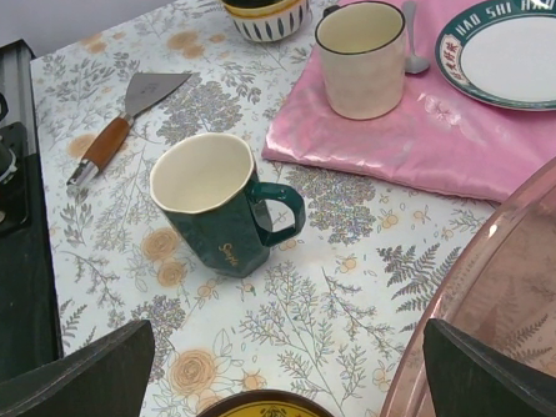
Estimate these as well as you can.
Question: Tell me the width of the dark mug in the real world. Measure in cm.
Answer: 7.6 centimeters

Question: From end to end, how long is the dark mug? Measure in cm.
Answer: 11.4 centimeters

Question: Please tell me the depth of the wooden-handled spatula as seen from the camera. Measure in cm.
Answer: 64.0 centimeters

